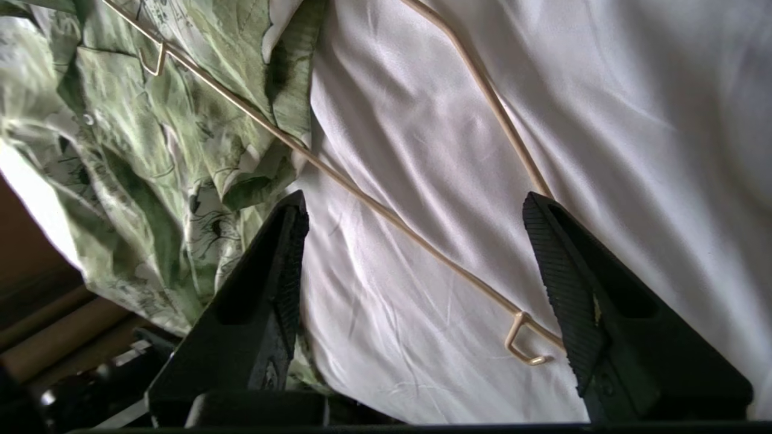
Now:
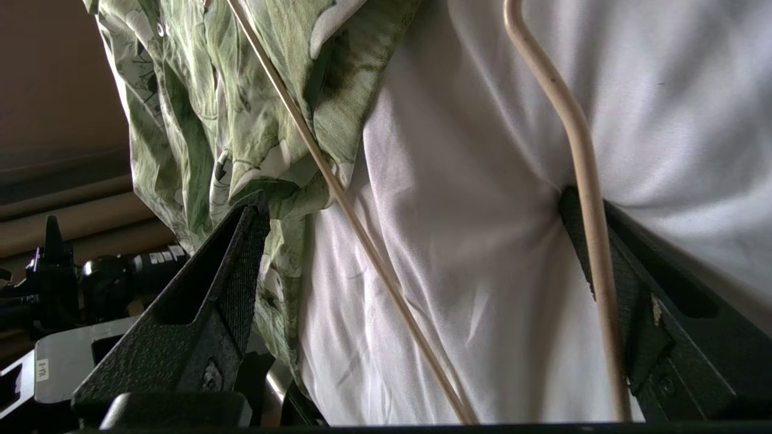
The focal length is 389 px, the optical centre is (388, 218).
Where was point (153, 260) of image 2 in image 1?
[119, 363]
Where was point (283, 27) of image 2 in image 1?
[237, 54]
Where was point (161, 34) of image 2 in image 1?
[91, 122]
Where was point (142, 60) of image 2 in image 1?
[67, 158]
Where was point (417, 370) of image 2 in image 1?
[400, 260]
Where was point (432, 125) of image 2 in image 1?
[352, 79]
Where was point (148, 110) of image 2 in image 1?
[84, 202]
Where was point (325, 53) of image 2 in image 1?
[272, 59]
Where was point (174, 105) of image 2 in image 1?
[121, 180]
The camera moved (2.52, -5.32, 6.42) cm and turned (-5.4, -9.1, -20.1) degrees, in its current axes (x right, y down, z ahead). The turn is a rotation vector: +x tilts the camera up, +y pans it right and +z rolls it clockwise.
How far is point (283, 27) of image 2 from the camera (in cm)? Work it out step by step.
In image 1: (237, 54)
Lens distortion: small
Without the rotation = (237, 54) rotated by (5.4, 9.1, 20.1) degrees = (369, -16)
Shift in x = 369 - 283 = 86 px
Pixels from centre = 369 - 388 = -19 px
Depth = (focal length · move right - pixels from centre · move ahead) / shift = (389 · 2.52 - (-19) · 6.42) / 86 = (980.28 - (-121.98)) / 86 = 1102.26 / 86 = 12.8 cm
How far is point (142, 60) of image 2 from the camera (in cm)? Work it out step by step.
In image 1: (67, 158)
Lens distortion: small
Without the rotation = (67, 158) rotated by (5.4, 9.1, 20.1) degrees = (193, 39)
Shift in x = 193 - 142 = 51 px
Pixels from centre = 193 - 388 = -195 px
Depth = (focal length · move right - pixels from centre · move ahead) / shift = (389 · 2.52 - (-195) · 6.42) / 51 = (980.28 - (-1251.9)) / 51 = 2232.18 / 51 = 43.8 cm
